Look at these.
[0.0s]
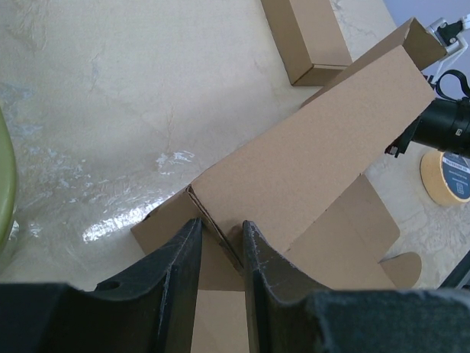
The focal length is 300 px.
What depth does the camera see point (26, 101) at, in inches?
11.2
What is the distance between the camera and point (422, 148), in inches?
22.8
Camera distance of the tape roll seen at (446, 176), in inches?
20.6
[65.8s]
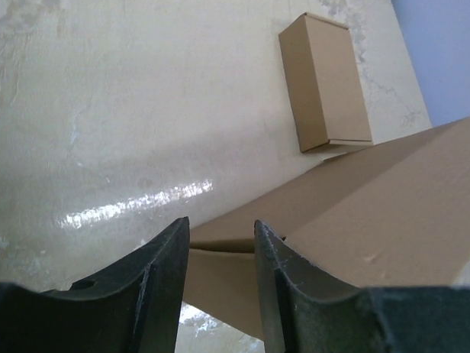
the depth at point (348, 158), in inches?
14.2
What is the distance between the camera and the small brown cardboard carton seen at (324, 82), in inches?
15.1
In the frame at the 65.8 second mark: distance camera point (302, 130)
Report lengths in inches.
15.8
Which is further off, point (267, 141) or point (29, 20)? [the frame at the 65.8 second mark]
point (267, 141)
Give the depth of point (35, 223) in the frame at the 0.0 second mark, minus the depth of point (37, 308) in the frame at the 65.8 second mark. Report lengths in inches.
8.7
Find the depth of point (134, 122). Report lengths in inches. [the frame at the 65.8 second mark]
11.7
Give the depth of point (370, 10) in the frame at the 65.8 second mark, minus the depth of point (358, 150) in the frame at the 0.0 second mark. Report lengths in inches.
14.9
